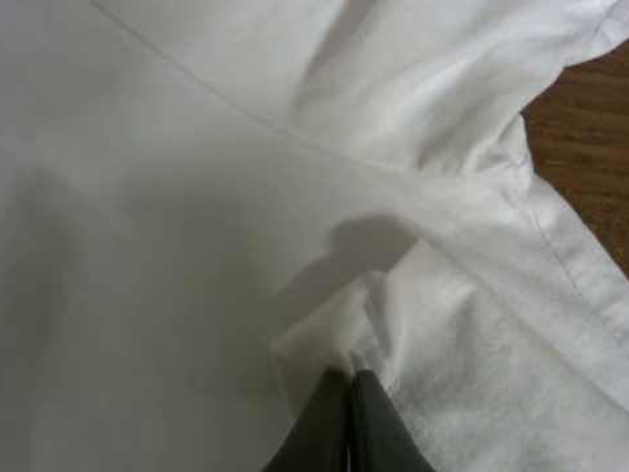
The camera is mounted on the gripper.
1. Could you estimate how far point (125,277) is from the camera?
Approximately 0.105 m
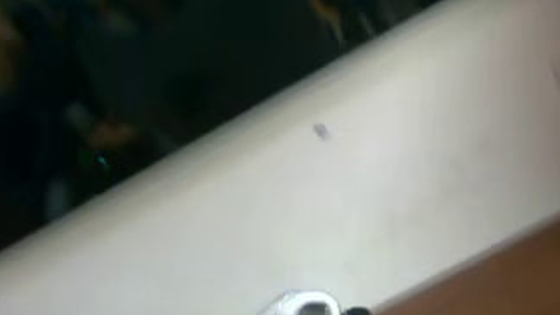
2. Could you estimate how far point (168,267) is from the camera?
Approximately 0.899 m
